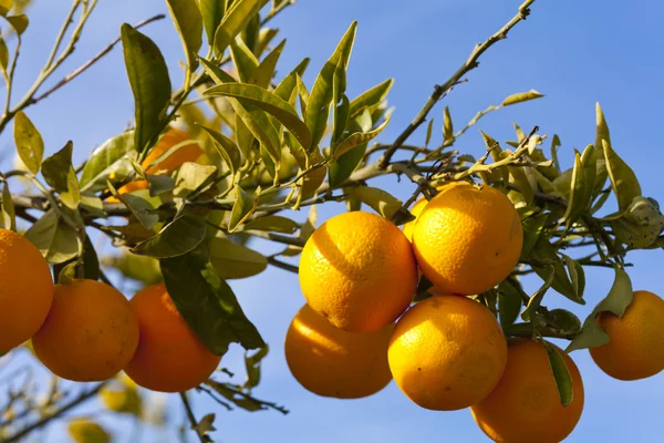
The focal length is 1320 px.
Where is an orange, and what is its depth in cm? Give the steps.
Position in the image: (358, 271)
Endpoints: (330, 218), (386, 325)
Apparent size = √((386 − 330)² + (325 − 218)²) = 121 px
True size ≈ 7.3 cm
Distance from the camera = focal length × true size / apparent size = 1320 × 7.3 / 121 = 79.6 cm
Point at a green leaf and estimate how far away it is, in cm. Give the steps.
Position in the image: (145, 84)
Endpoints: (139, 32), (148, 146)
Apparent size = √((148 − 139)² + (146 − 32)²) = 114 px
True size ≈ 7.7 cm
Distance from the camera = focal length × true size / apparent size = 1320 × 7.7 / 114 = 89.2 cm
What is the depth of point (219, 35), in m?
0.87
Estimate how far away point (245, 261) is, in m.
0.98
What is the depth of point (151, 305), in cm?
92.2
